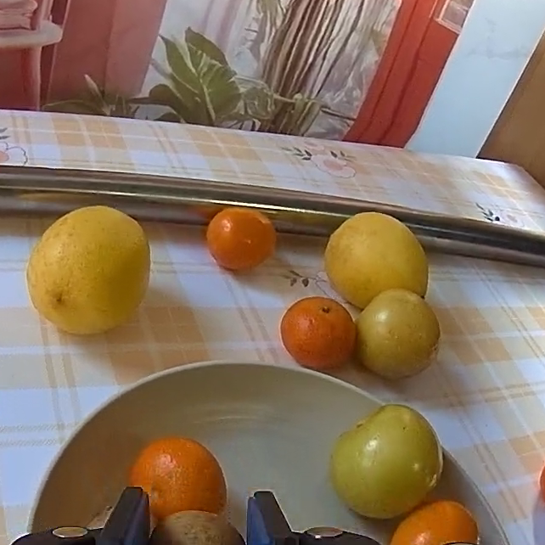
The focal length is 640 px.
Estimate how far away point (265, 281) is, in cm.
36.2
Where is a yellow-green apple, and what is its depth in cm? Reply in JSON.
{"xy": [384, 472], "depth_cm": 23.6}
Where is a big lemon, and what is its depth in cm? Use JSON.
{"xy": [87, 270], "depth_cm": 26.1}
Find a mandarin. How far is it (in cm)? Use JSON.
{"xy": [177, 476], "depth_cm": 21.5}
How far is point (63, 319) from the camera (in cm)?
27.1
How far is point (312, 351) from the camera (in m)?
0.30
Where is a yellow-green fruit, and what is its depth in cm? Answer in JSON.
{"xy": [398, 332], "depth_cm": 30.6}
